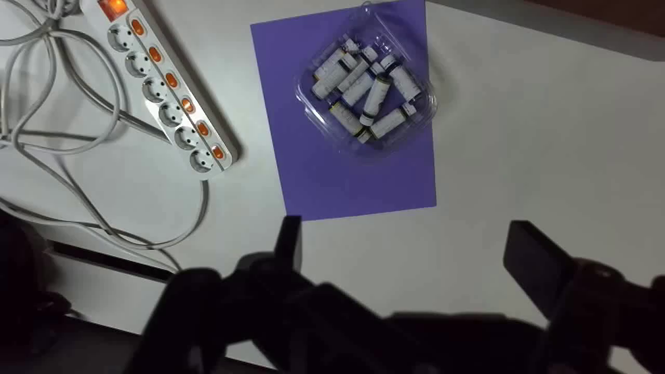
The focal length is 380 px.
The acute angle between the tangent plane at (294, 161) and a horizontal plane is 1°.
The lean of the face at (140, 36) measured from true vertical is 81°.
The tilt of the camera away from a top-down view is 20°.
